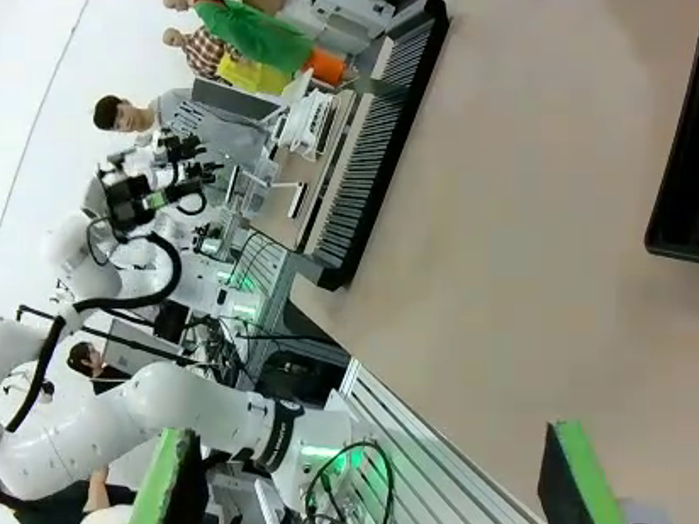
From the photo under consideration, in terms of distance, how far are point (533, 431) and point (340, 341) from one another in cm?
46.2

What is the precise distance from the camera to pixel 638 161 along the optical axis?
417mm

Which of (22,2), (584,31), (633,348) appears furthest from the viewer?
(22,2)

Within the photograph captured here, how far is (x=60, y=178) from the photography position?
5.092 meters

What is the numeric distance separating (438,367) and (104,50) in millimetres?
5336

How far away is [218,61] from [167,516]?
17.768ft

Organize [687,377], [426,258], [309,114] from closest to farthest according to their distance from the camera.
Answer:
[687,377], [426,258], [309,114]

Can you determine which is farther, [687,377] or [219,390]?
[219,390]

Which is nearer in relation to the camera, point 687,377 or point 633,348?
point 687,377

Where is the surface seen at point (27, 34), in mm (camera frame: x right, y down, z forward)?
(-2866, -2026, 4669)

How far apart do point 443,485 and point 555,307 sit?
0.409m

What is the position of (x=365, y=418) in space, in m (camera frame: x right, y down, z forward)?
(0.028, 0.271, 1.040)

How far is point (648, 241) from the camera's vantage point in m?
0.340

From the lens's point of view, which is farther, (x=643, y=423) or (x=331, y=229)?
(x=331, y=229)

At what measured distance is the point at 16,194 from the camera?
16.293ft

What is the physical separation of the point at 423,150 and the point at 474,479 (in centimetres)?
44.0

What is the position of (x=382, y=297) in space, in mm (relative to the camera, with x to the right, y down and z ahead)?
(42, 46, 782)

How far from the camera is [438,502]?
763mm

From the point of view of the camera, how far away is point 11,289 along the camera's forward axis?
5121 millimetres

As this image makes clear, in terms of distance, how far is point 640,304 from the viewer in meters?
0.373

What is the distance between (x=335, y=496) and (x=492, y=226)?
2.017 ft

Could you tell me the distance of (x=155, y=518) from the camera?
110 mm

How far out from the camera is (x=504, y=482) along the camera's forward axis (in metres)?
0.436
